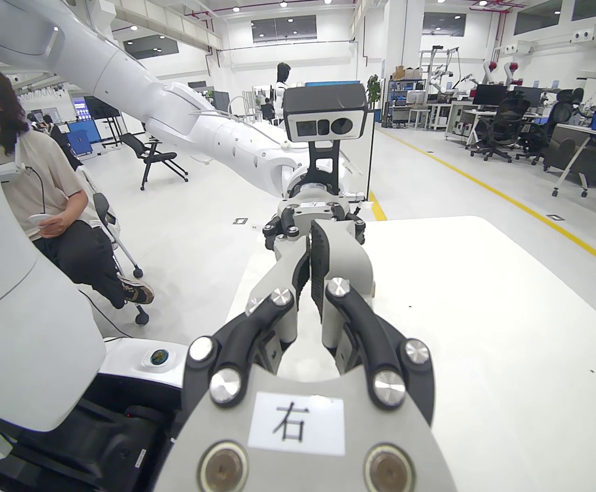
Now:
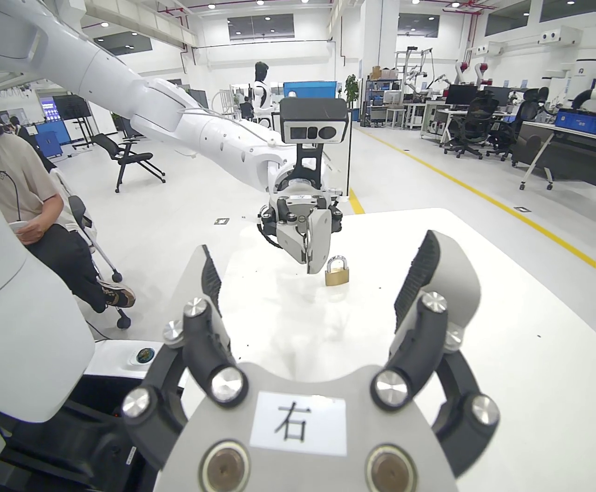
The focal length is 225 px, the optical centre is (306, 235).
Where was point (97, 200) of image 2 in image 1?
[122, 196]
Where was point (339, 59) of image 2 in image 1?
[361, 59]
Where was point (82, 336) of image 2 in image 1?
[90, 339]
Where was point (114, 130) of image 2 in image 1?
[142, 130]
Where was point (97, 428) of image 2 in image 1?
[109, 428]
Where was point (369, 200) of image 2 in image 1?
[391, 205]
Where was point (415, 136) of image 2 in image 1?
[439, 138]
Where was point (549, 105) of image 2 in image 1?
[583, 106]
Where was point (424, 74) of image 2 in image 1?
[450, 74]
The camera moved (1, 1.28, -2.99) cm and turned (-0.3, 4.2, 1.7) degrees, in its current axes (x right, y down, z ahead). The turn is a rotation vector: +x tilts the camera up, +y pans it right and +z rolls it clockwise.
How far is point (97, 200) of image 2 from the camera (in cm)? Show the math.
Match in image 1: (122, 196)
Lens distortion: too large to triangulate
Depth ≈ 304.0 cm
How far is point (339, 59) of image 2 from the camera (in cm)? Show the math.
Match in image 1: (361, 59)
Lens distortion: too large to triangulate
Depth ≈ 572.0 cm
